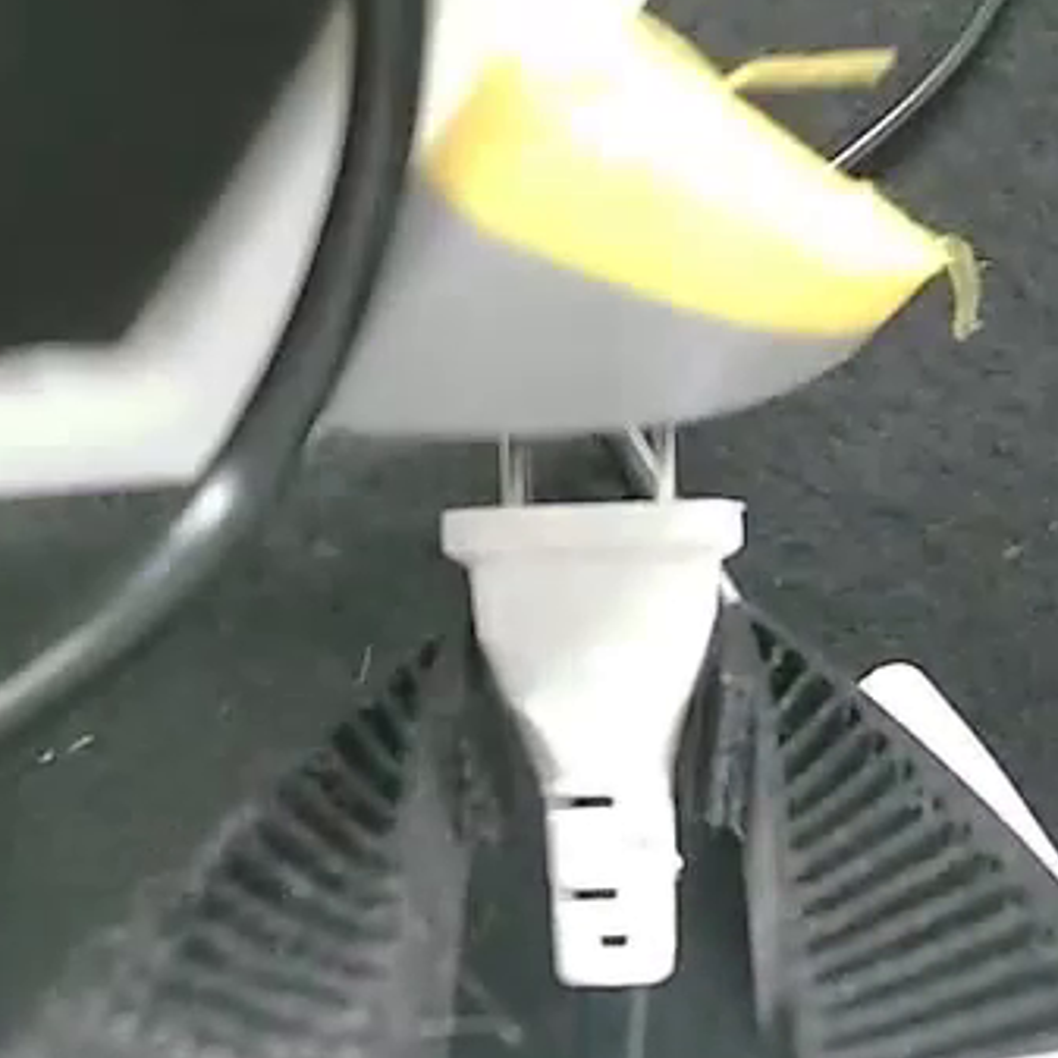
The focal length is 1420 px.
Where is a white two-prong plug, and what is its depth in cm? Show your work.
Location: (588, 742)
Endpoints: (593, 503), (593, 987)
Apparent size = 987 - 503 = 484 px
Physical size ≈ 4.1 cm
Depth = focal length * physical size / apparent size = 1420 * 4.1 / 484 = 12.0 cm
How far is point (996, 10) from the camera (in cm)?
23.3
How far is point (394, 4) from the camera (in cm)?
6.6
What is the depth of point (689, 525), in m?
0.12
